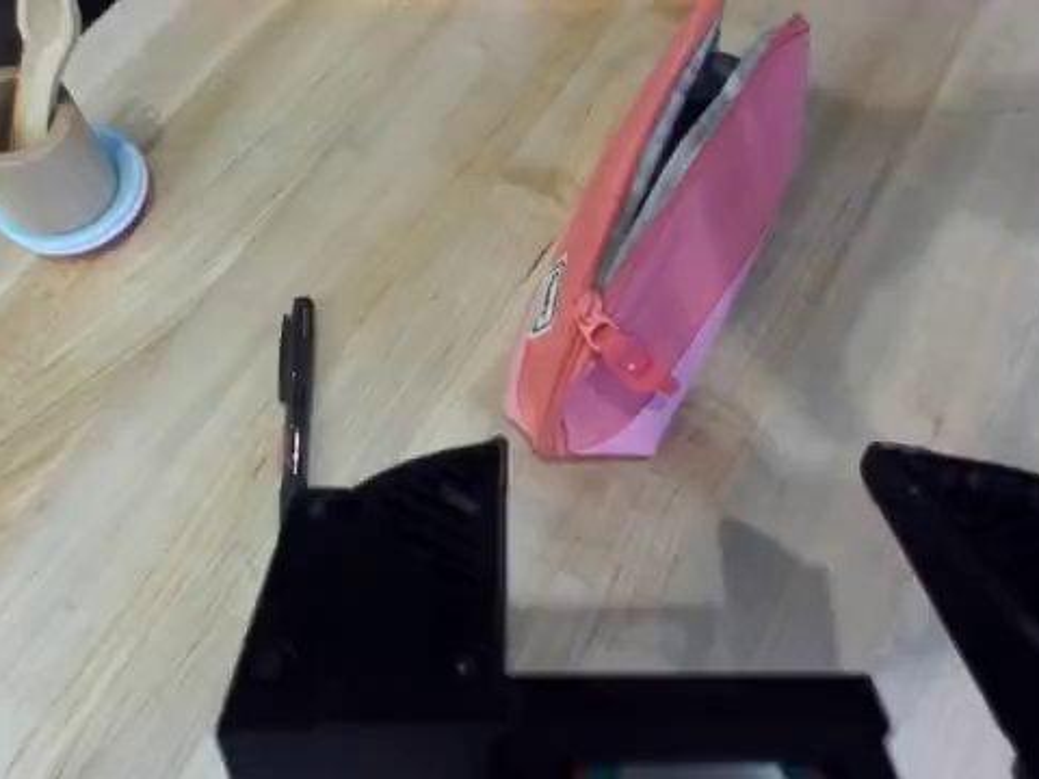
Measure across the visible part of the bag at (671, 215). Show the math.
Actual span ~ 20.5 cm
Edges: (550, 458), (759, 40)
Span in the image = sqrt((759 - 550)**2 + (458 - 40)**2) = 467 px
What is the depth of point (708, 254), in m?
0.344
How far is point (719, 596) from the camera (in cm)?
35.2
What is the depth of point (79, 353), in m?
0.399
